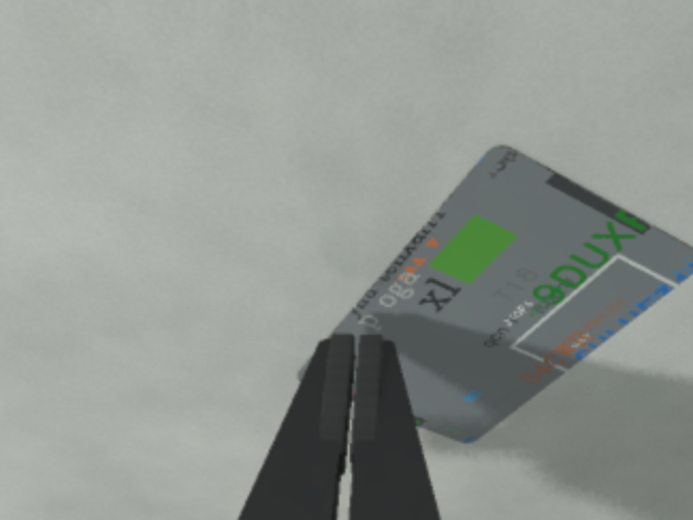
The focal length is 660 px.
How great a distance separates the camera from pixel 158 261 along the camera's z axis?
5.80 inches

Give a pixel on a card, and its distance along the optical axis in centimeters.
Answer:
(512, 290), 14.2 centimeters

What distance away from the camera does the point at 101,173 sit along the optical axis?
0.13 m

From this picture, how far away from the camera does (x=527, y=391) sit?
167 mm

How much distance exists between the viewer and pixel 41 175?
133mm

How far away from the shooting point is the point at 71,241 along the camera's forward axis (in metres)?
0.15
